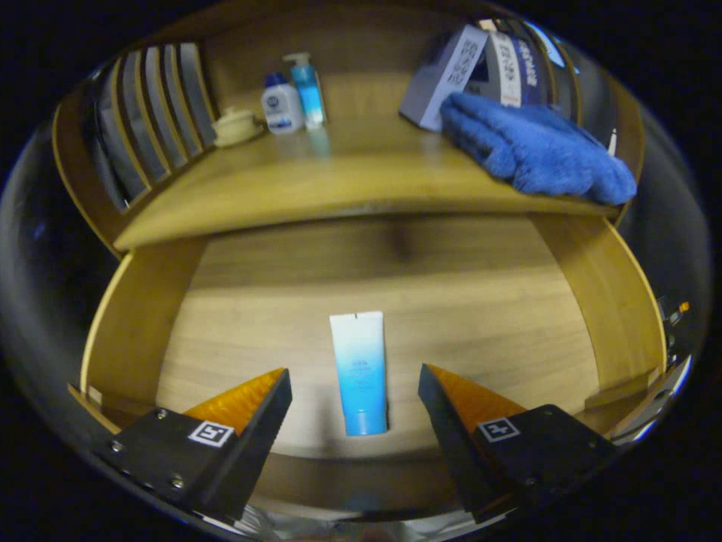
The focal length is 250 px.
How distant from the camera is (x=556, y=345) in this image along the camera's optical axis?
0.200 meters

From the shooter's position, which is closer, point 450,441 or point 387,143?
point 450,441

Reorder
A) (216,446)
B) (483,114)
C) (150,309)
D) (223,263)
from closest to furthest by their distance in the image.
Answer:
1. (216,446)
2. (483,114)
3. (150,309)
4. (223,263)

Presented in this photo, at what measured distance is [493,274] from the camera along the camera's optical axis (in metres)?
0.272

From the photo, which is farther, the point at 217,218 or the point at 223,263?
the point at 223,263

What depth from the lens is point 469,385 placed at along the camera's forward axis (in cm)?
10.5

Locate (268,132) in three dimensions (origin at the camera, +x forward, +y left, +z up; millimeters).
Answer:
(353, 163, 288)

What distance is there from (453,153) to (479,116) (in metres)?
0.066

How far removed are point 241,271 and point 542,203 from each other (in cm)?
34.4

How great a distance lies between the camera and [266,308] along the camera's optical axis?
25.8cm

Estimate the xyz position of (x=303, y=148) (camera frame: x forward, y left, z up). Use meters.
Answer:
(0.252, 0.067, 0.166)

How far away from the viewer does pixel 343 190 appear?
169 millimetres

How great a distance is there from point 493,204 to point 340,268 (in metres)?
0.188

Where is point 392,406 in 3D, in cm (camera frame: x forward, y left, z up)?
(18.5, -2.8, -13.6)

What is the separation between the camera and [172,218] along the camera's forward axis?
0.580ft

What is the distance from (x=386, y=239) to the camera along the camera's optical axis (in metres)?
0.320

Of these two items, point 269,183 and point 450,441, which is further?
point 269,183

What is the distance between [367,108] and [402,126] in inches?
5.12

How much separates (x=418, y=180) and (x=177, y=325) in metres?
0.327

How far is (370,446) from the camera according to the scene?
159 mm

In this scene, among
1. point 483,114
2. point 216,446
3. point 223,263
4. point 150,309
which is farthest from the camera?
point 223,263

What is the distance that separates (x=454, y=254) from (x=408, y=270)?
0.069 meters

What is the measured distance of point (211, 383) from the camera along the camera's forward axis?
197 mm
